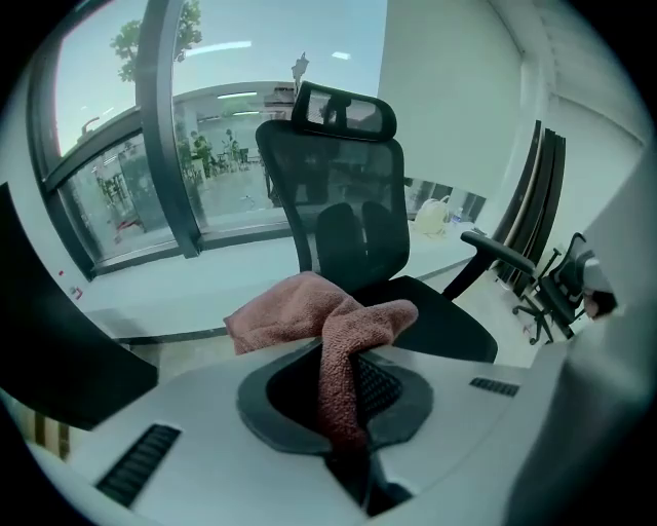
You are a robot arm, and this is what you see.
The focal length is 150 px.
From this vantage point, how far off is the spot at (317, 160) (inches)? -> Its depth is about 15.4 inches.
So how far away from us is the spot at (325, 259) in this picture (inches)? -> Somewhere near 17.3 inches.
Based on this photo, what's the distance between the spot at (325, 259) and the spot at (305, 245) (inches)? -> About 2.9 inches.
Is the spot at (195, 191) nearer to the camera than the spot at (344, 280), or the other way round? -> Pretty sure it's the spot at (344, 280).
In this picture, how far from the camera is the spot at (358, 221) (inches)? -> 18.8 inches.
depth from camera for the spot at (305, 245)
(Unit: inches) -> Around 15.9 inches.
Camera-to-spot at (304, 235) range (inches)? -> The spot at (304, 235) sits about 15.8 inches away.
